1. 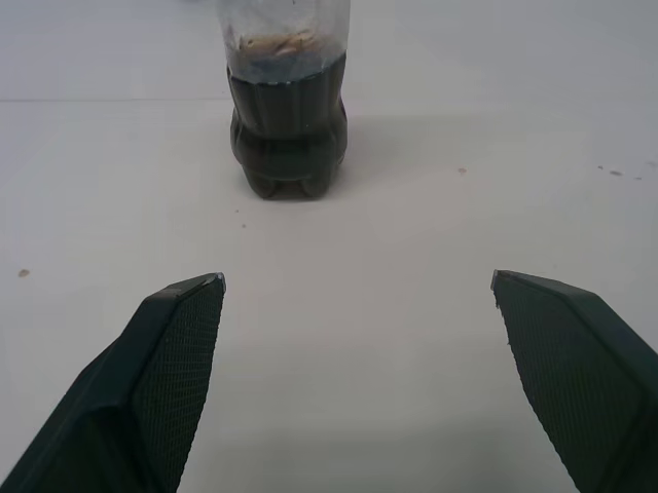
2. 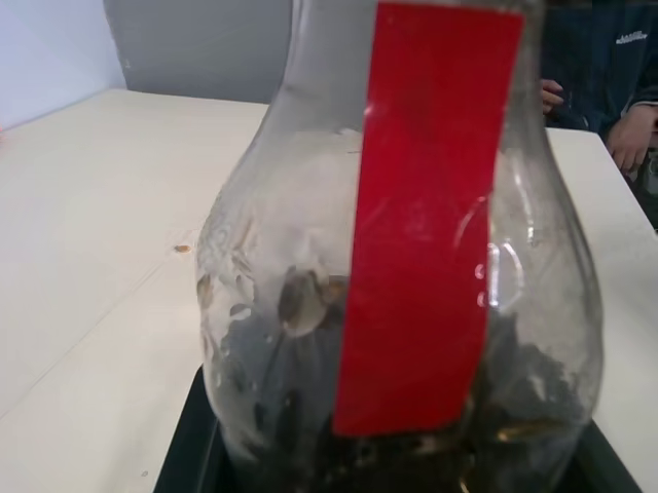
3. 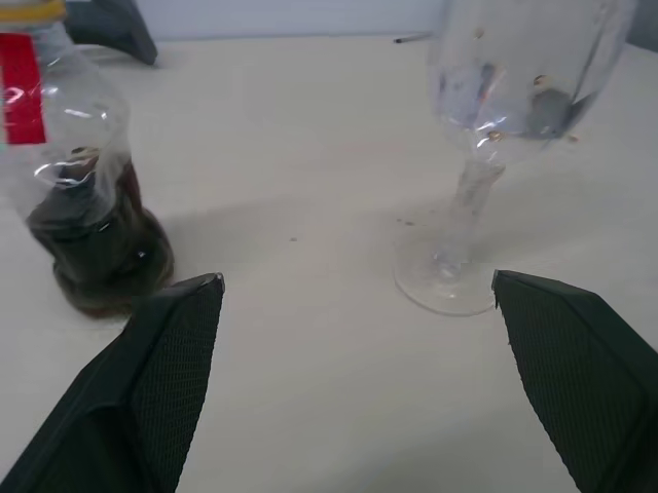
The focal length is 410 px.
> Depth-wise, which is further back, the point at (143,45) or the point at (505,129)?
point at (143,45)
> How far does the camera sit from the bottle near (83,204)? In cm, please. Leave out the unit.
16.2
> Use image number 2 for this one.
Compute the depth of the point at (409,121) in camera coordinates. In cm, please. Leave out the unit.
7.1
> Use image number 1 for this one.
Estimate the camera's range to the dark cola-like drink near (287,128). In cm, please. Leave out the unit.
18.0
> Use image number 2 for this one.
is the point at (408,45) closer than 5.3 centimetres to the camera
no
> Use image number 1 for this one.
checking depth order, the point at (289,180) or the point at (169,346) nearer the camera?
point at (169,346)
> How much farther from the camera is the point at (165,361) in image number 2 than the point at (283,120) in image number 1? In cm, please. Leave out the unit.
6.8
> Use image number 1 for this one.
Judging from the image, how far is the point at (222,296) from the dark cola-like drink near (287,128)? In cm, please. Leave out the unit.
10.2
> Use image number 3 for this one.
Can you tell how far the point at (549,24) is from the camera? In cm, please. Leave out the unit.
12.9
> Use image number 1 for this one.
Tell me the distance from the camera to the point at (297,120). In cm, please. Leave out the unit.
17.7
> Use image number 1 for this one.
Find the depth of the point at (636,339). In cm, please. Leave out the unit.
6.5
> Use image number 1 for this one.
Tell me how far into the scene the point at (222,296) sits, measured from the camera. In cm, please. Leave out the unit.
10.2
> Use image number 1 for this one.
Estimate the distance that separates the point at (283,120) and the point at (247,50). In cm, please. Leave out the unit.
3.1
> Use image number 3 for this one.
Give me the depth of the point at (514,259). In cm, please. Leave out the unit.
25.1
